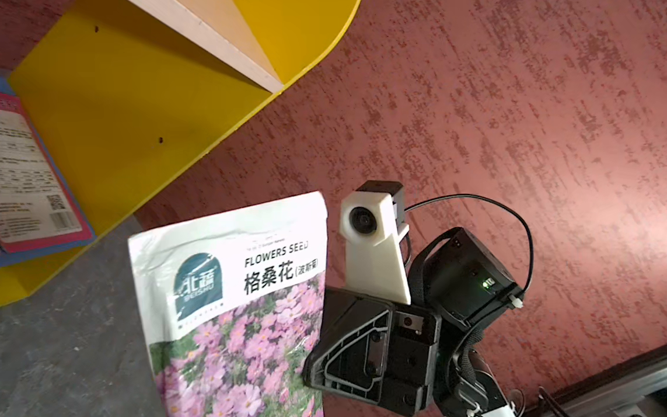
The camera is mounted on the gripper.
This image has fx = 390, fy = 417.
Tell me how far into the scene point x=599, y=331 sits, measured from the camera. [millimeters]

755 millimeters.

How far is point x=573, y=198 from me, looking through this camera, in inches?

28.5 inches.

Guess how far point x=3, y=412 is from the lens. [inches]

13.9 inches.

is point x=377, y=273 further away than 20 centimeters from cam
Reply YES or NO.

YES.

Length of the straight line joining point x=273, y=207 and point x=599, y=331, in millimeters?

778 millimeters.

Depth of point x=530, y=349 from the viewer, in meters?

0.770 meters.

